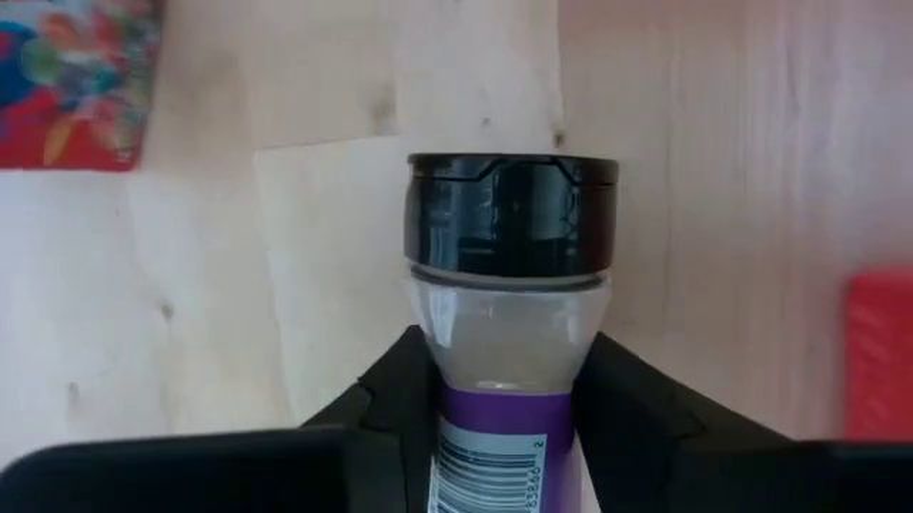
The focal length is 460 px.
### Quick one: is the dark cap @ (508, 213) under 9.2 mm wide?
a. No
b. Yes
a

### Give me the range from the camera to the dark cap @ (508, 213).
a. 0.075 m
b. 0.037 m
a

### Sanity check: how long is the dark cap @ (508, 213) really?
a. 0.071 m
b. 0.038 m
b

